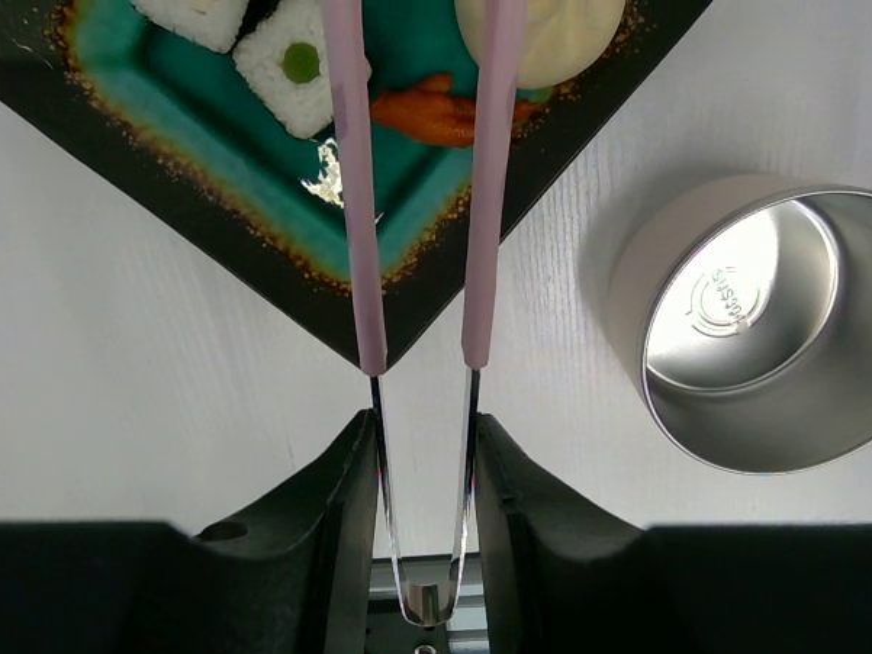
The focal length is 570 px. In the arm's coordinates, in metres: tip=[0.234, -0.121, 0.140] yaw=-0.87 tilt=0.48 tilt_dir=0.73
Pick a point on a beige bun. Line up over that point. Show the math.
Beige bun: at (565, 36)
Where the gripper would land: (437, 306)
Gap right in the picture ~ 0.042 m
Gap up in the picture ~ 0.103 m
Picture right, in the arm's axes = (cos(yaw), sin(yaw)) = (cos(-0.87), sin(-0.87)) = (0.645, -0.764)
Picture up, in the arm's axes = (-sin(yaw), cos(yaw)) = (0.764, 0.645)
Move = gap right * picture right + gap up * picture up = 0.042 * (0.645, -0.764) + 0.103 * (0.764, 0.645) = (0.106, 0.034) m
New position = tip + move = (0.234, -0.121) + (0.106, 0.034) = (0.340, -0.087) m
Distance to move = sqrt(0.106**2 + 0.034**2) = 0.111 m
Lined up before moving (within 0.02 m)? 0.111 >= 0.02, so no
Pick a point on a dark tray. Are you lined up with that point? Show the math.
Dark tray: at (232, 218)
Where the gripper would land: (437, 306)
Gap right in the picture ~ -0.088 m
Gap up in the picture ~ 0.037 m
Picture right, in the arm's axes = (cos(yaw), sin(yaw)) = (cos(-0.87), sin(-0.87)) = (0.645, -0.764)
Picture up, in the arm's axes = (-sin(yaw), cos(yaw)) = (0.764, 0.645)
Move = gap right * picture right + gap up * picture up = -0.088 * (0.645, -0.764) + 0.037 * (0.764, 0.645) = (-0.028, 0.091) m
New position = tip + move = (0.234, -0.121) + (-0.028, 0.091) = (0.206, -0.030) m
Distance to move = sqrt((-0.028)**2 + 0.091**2) = 0.095 m
Lined up (within 0.02 m)? 0.095 >= 0.02, so no
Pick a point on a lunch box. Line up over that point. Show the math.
Lunch box: at (771, 341)
Where the gripper would land: (437, 306)
Gap right in the picture ~ 0.161 m
Gap up in the picture ~ -0.020 m
Picture right, in the arm's axes = (cos(yaw), sin(yaw)) = (cos(-0.87), sin(-0.87)) = (0.645, -0.764)
Picture up, in the arm's axes = (-sin(yaw), cos(yaw)) = (0.764, 0.645)
Move = gap right * picture right + gap up * picture up = 0.161 * (0.645, -0.764) + (-0.020) * (0.764, 0.645) = (0.089, -0.136) m
New position = tip + move = (0.234, -0.121) + (0.089, -0.136) = (0.323, -0.257) m
Distance to move = sqrt(0.089**2 + (-0.136)**2) = 0.163 m
Lined up before moving (within 0.02 m)? 0.163 >= 0.02, so no
